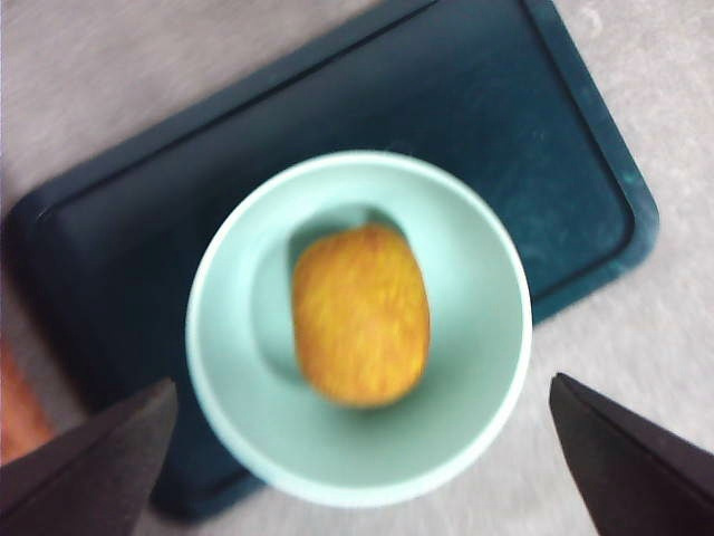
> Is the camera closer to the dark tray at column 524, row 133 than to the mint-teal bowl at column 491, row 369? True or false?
false
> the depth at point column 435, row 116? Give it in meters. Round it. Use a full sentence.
The estimated depth of point column 435, row 116 from the camera is 0.23 meters.
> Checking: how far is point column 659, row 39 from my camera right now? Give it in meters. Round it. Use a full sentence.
The depth of point column 659, row 39 is 0.24 meters.
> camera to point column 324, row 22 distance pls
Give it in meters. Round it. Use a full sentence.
Point column 324, row 22 has a depth from the camera of 0.23 meters.
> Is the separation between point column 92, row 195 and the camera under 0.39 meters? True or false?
true
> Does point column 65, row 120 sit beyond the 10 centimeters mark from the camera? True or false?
true
